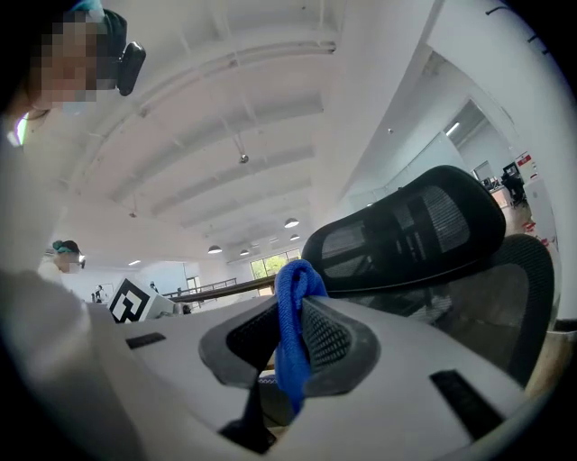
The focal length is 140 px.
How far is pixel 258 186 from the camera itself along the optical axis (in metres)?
4.139

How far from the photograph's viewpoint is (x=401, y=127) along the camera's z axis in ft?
6.533

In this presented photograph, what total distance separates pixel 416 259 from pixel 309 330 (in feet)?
0.664

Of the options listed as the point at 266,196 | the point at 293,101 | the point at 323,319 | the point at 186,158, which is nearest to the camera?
the point at 323,319

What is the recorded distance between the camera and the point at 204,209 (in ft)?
13.694

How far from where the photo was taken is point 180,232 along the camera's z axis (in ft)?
15.277

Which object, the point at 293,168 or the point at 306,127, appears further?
the point at 293,168

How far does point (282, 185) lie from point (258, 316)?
4.636 m

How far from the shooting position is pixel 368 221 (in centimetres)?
25.4

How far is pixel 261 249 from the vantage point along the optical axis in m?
6.614

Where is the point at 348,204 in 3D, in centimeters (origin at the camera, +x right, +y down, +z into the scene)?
(163.1, -67.6, 371.6)

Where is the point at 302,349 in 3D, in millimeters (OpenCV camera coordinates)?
(8, 87, 78)

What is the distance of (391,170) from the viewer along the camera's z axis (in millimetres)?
3206

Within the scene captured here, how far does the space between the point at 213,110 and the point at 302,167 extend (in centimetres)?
280.4

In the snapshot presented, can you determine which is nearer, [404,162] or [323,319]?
[323,319]

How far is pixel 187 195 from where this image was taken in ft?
11.204

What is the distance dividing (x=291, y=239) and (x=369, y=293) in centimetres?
643.4

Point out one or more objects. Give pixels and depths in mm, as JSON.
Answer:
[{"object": "cloth", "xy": [291, 296], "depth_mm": 94}, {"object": "chair", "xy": [414, 235], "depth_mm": 173}]
